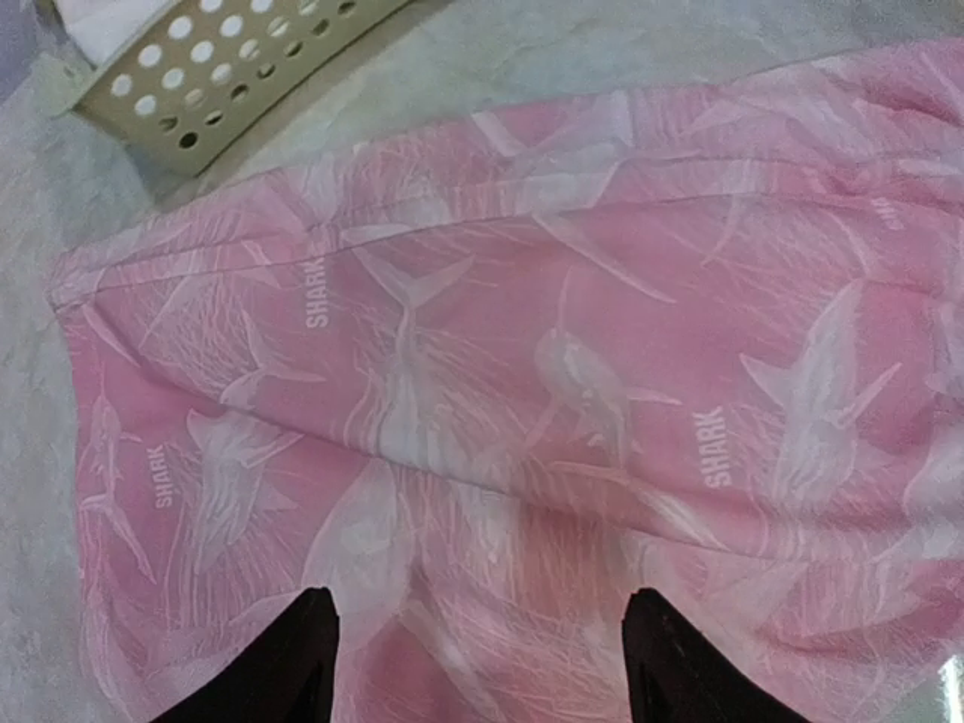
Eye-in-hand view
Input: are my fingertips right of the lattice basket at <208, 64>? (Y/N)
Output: Y
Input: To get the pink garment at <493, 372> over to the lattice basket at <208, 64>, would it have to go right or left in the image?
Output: left
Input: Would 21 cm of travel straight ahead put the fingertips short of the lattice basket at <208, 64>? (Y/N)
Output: N
